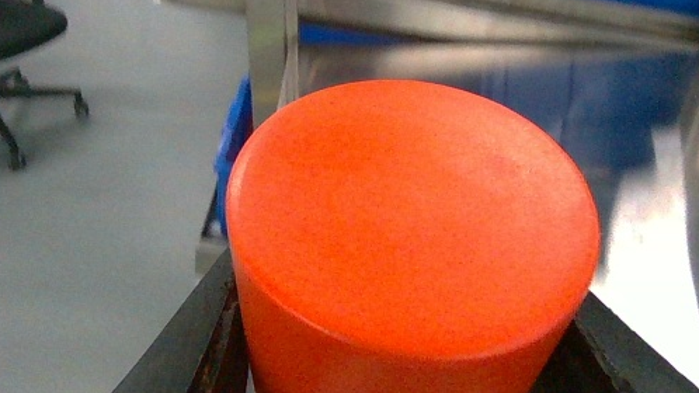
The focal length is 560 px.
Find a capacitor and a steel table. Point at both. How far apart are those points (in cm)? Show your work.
Capacitor: pixel (414, 200), depth: about 6.7 cm
Steel table: pixel (657, 257), depth: about 39.3 cm
Gap across the image: about 23.2 cm
Depth gap = 39.3 - 6.7 = 32.6 cm
Total distance = sqrt(gap across the image^2 + depth gap^2) = sqrt(23.2^2 + 32.6^2) = 40.0 cm
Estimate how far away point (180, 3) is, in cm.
76.7
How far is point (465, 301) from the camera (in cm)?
6.0
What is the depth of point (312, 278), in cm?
6.1
